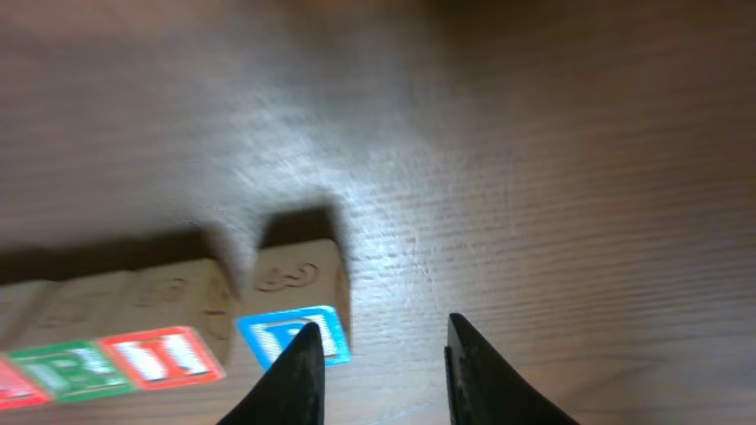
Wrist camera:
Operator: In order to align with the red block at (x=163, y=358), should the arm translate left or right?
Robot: My answer: left.
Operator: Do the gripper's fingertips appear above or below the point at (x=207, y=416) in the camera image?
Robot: In the camera image, the gripper's fingertips are above the point at (x=207, y=416).
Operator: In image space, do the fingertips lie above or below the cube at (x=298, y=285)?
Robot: The fingertips appear below the cube at (x=298, y=285) in the image.
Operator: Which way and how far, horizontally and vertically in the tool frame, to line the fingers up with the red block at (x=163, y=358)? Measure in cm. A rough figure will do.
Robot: To line the gripper up with the red block at (x=163, y=358) in its own frame, it should move 7 cm left and 2 cm down.
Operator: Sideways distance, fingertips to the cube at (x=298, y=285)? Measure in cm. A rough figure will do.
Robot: 2 cm left to line up with the cube at (x=298, y=285).
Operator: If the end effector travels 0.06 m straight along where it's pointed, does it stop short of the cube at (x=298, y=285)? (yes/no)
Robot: No
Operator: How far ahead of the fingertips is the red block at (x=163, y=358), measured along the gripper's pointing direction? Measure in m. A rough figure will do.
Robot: 0.02 m along the approach axis.
